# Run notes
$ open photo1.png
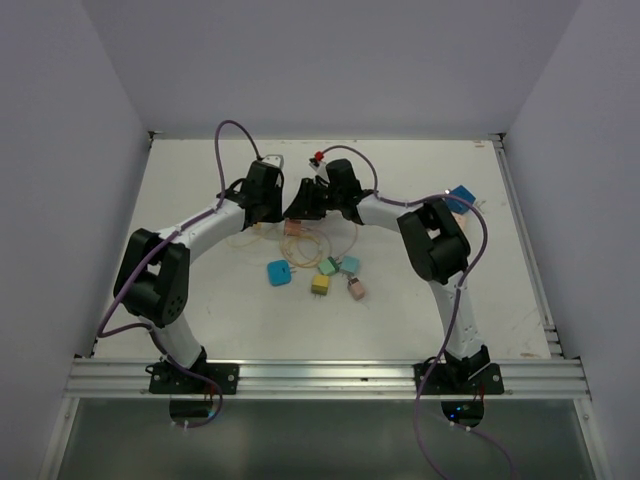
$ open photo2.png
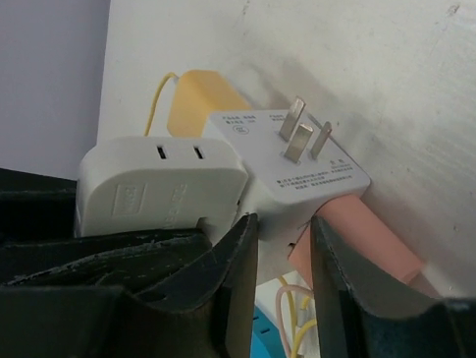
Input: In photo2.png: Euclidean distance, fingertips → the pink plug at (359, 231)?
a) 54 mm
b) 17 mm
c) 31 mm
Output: c)
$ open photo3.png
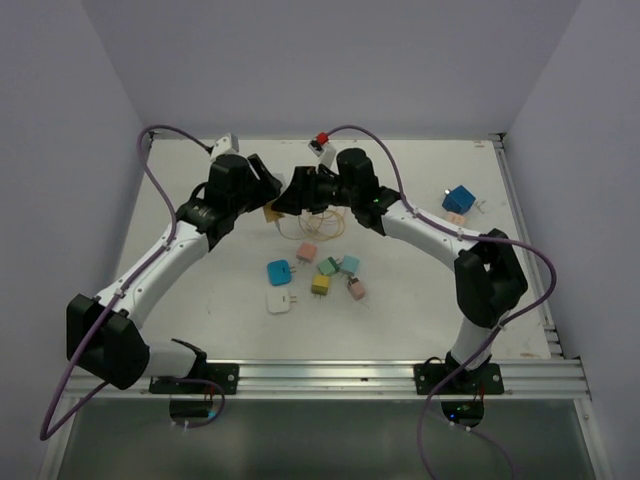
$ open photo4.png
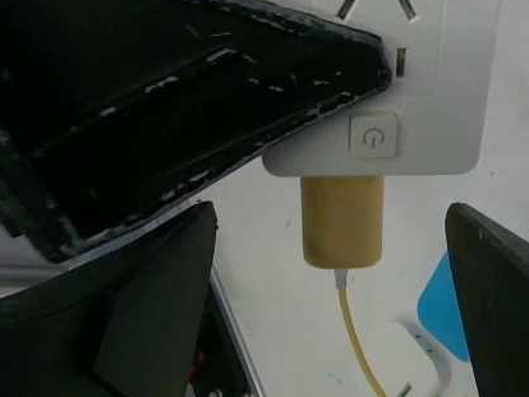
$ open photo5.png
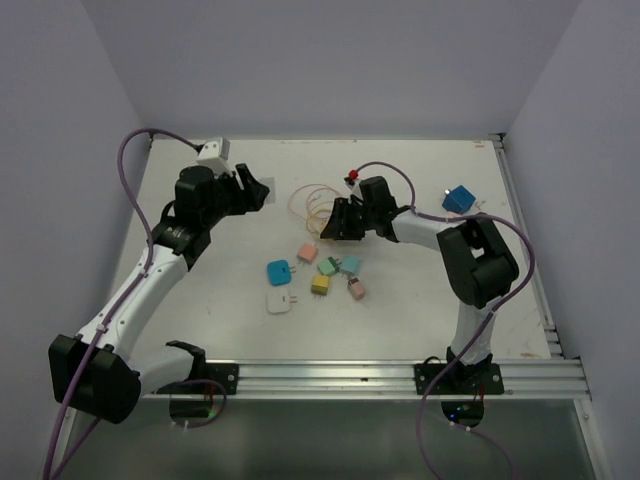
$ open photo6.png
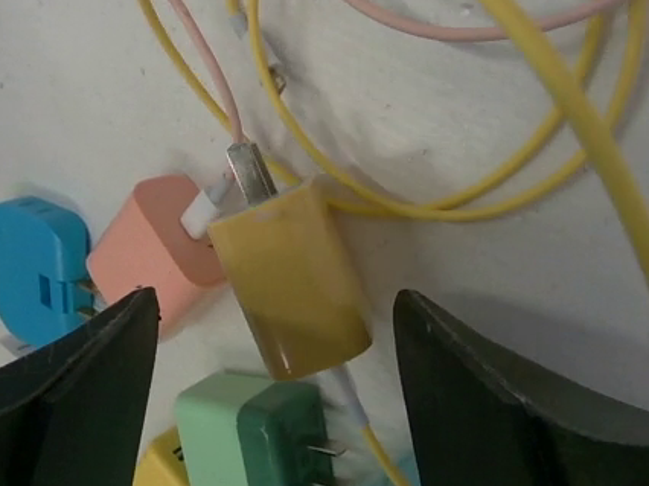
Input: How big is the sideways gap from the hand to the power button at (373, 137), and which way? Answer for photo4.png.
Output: 11 mm right
